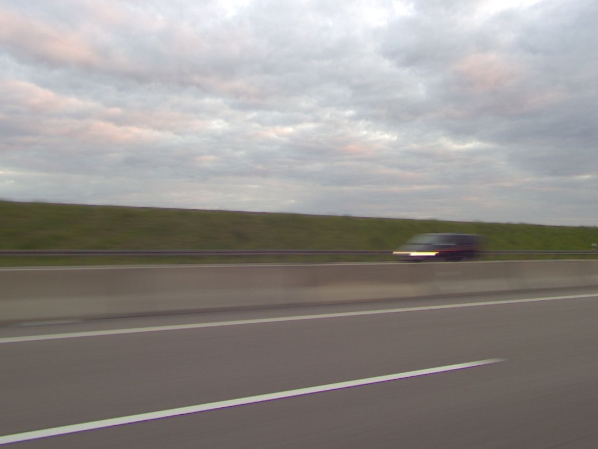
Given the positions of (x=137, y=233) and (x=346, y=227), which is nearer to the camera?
(x=137, y=233)

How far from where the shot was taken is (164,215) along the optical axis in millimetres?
34724

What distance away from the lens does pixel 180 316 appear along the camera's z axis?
28.9ft

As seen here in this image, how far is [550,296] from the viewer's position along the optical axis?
12913 millimetres

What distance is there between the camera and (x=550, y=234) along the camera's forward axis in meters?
55.7

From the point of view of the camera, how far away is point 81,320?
26.9 ft

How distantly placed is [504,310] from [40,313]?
8.68m

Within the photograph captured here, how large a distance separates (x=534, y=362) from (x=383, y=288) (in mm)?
5659

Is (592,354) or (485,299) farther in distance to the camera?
(485,299)

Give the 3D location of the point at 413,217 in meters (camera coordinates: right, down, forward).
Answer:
(10.47, -0.59, 47.34)

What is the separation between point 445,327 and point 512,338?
1.07 m

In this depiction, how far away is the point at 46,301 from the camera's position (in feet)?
26.6

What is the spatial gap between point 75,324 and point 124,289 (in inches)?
41.3

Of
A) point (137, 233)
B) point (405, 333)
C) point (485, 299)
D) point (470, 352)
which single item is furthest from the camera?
point (137, 233)

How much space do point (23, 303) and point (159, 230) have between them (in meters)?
25.4

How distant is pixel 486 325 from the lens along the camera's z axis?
8660mm

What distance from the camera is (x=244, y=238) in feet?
116

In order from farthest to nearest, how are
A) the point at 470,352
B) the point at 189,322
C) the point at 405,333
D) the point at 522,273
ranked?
the point at 522,273, the point at 189,322, the point at 405,333, the point at 470,352

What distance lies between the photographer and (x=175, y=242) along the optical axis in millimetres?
32356

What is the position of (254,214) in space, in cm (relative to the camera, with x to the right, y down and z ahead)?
(-347, -74, 3885)

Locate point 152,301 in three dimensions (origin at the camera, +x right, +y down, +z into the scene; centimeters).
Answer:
(-260, 130, 893)

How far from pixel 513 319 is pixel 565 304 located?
9.94 ft

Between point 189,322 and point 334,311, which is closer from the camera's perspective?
point 189,322
